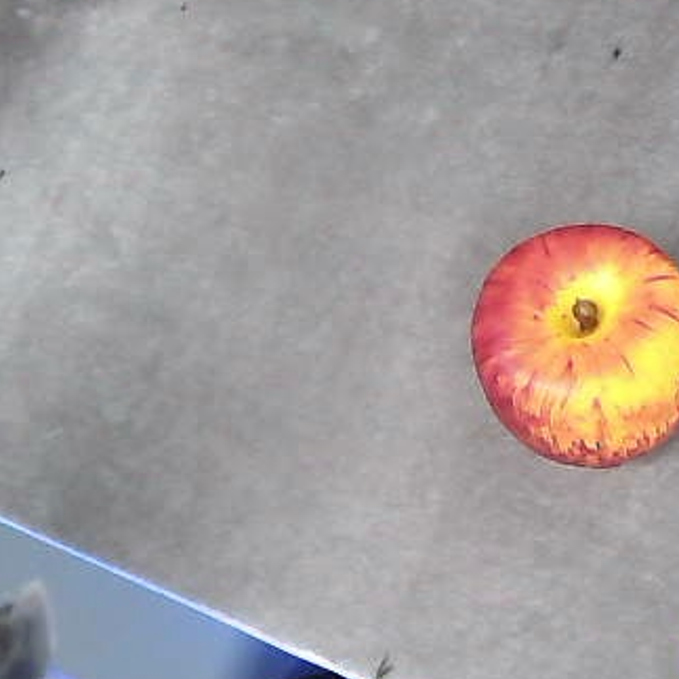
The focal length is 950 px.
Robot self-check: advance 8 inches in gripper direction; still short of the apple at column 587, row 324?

Nope

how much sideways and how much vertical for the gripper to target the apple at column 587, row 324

2.4 inches to the right; 0.1 inches up

